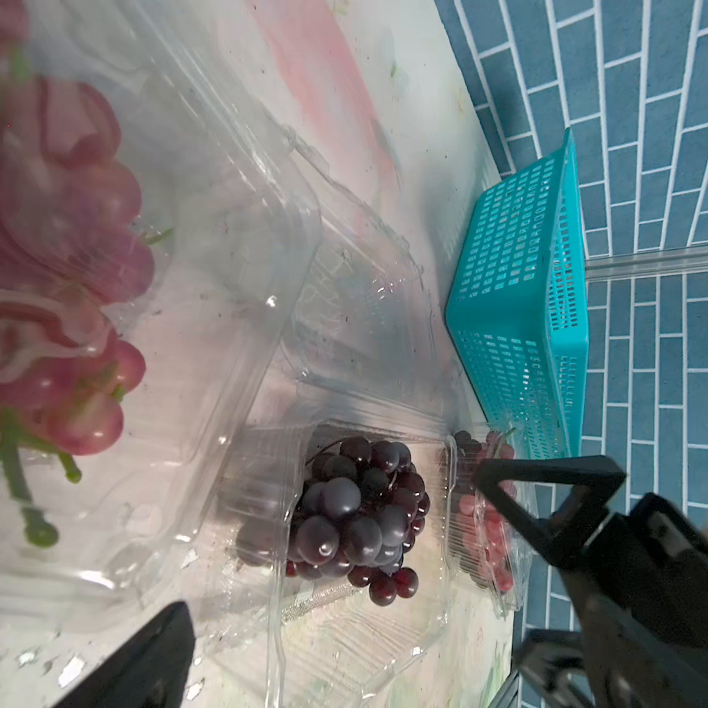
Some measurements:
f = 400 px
the basket at (515,313) lateral position vs fingertips - right by 11.1 cm
the container at (229,222) offset from fingertips along pointing direction - 13.6 cm
the basket at (515,313) forward offset from the fingertips along the gripper's axis - 27.0 cm
end effector line-up move for the container at (229,222) - left by 7.6 cm, then up by 6.4 cm
